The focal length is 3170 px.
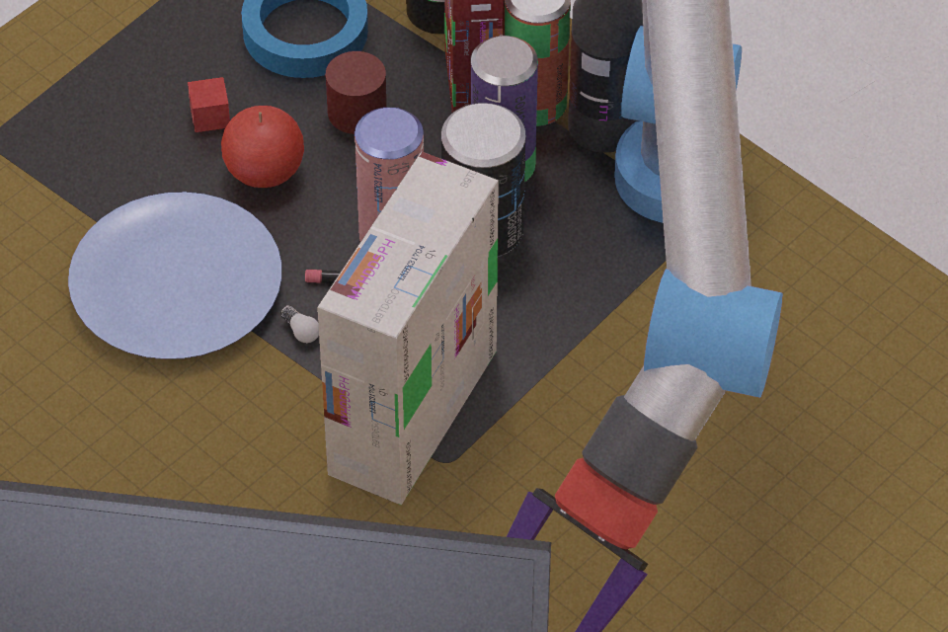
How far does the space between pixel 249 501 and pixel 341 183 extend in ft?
1.056

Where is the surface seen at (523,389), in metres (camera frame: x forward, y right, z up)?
(2.473, 0.039, -0.057)

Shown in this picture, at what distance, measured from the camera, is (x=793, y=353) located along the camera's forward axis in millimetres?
2496

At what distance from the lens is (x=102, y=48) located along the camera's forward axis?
8.837ft

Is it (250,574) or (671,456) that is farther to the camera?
(671,456)

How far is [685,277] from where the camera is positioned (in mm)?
2158

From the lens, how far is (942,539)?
2.388 meters

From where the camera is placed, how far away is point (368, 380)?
229.8cm

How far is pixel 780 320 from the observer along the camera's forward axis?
2.516 meters

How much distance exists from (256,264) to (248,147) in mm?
96

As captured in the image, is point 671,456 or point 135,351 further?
point 135,351

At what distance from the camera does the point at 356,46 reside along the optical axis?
267.9 cm

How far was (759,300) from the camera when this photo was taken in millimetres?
2149

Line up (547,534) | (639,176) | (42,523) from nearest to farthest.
1. (42,523)
2. (547,534)
3. (639,176)

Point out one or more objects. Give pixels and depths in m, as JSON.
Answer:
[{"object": "can", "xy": [548, 46], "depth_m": 2.560}]

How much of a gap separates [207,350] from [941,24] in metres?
1.763

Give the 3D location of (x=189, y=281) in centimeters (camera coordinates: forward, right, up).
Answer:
(253.3, -22.8, 2.7)

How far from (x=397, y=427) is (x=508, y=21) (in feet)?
1.320
